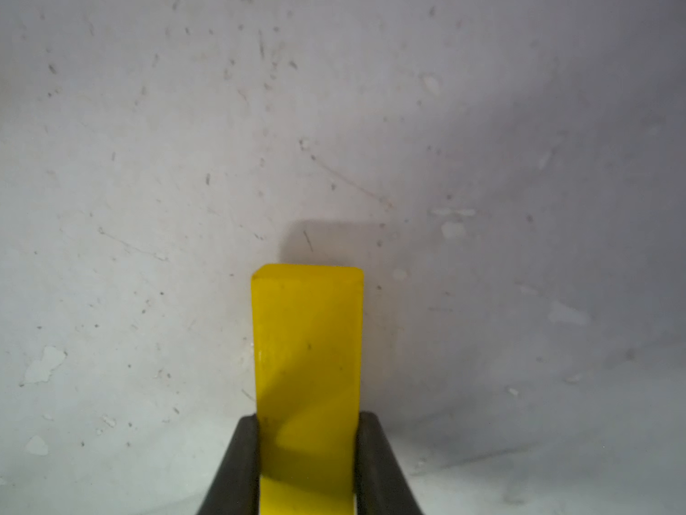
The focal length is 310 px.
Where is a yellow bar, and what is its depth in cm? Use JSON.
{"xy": [305, 299], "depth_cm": 7.9}
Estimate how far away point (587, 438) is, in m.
0.087
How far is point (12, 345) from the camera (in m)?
0.144
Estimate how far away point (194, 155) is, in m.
0.101
